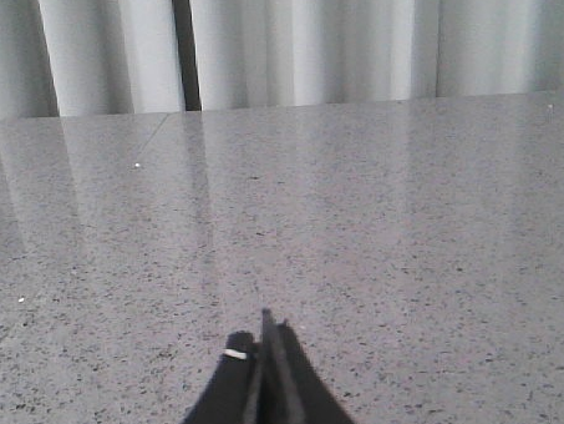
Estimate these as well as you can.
Which lies at a shorter distance from the camera: pixel [240, 182] or pixel [164, 97]? Return JSON.

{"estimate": "pixel [240, 182]"}

Who's farther from the camera here, pixel [440, 274] or pixel [138, 373]? Return JSON.

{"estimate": "pixel [440, 274]"}

Relative to the camera, is pixel [167, 80] nearer than pixel [555, 252]? Return JSON.

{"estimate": false}

